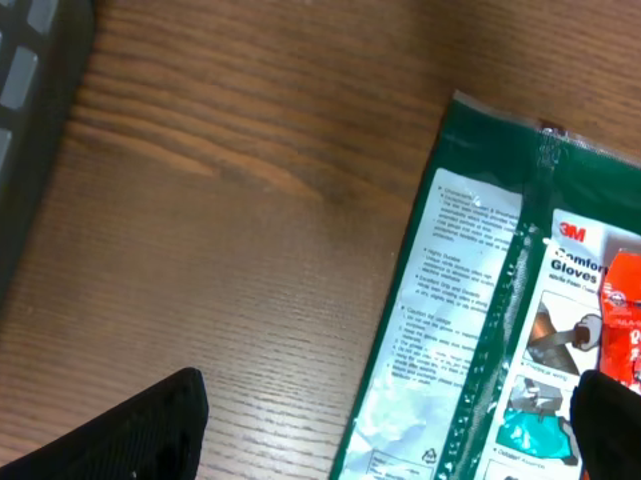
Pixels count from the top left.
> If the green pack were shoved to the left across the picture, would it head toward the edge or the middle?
the middle
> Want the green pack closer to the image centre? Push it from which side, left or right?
right
